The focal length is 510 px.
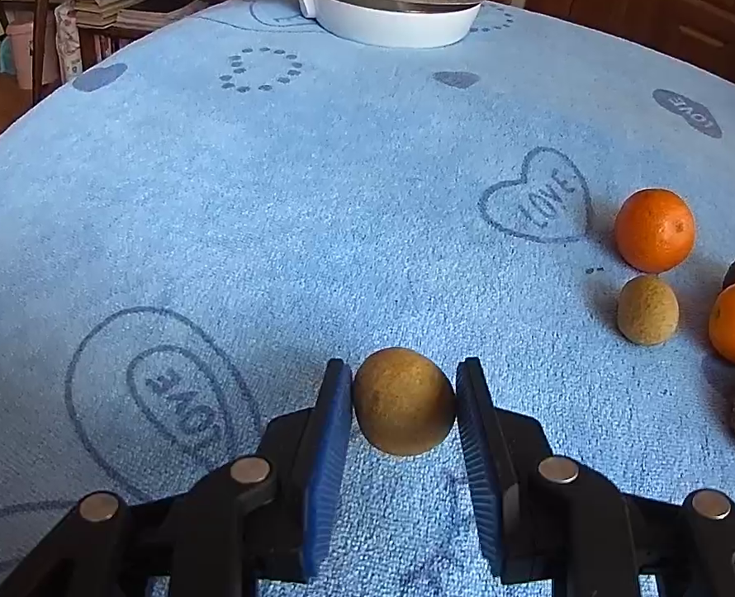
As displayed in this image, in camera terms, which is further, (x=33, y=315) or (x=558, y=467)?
(x=33, y=315)

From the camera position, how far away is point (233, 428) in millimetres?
147

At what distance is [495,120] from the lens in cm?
28.1

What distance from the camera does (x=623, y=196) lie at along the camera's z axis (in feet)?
0.82

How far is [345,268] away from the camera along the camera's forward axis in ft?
0.65

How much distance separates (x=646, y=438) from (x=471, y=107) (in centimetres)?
21.6

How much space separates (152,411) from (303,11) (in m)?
0.36

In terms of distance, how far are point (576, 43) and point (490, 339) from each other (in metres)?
0.37

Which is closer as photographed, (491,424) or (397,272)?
(491,424)

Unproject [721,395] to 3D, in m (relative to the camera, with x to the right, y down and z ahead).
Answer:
(0.142, 0.044, 0.168)

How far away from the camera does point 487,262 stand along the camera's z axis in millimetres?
206

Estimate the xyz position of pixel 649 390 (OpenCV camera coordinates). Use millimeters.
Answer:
(105, 37, 169)

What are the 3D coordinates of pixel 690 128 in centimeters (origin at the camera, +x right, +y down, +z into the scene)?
(25.3, -12.8, 32.2)

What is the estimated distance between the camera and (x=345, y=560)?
0.12 metres

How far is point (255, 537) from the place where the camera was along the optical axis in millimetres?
71

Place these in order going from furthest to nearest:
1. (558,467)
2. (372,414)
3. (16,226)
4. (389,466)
(16,226) > (389,466) > (372,414) > (558,467)

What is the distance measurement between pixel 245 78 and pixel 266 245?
14.4 centimetres

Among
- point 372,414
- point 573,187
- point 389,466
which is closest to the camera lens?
point 372,414

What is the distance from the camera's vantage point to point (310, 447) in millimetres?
88

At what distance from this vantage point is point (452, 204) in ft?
0.75

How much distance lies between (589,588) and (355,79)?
303mm

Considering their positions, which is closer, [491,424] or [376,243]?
[491,424]

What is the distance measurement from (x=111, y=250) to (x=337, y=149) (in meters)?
0.12
